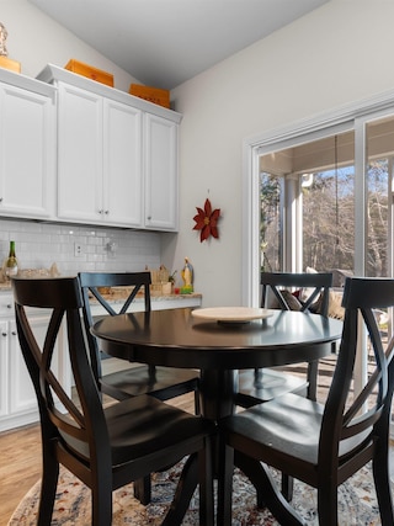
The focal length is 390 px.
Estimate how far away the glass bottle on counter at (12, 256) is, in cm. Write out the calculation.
Opposite edges: (11, 240), (10, 276)
Real size ≈ 27.0 cm
Size in the image = √((11 − 10)² + (276 − 240)²) = 36 px
Depth = focal length × real size / size in the image = 390 × 27.0 / 36 = 292.5 cm
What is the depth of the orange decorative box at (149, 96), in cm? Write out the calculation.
Opposite edges: (130, 85), (170, 101)
Real size ≈ 41.5 cm
Size in the image = √((170 − 130)² + (101 − 85)²) = 43 px
Depth = focal length × real size / size in the image = 390 × 41.5 / 43 = 376.4 cm
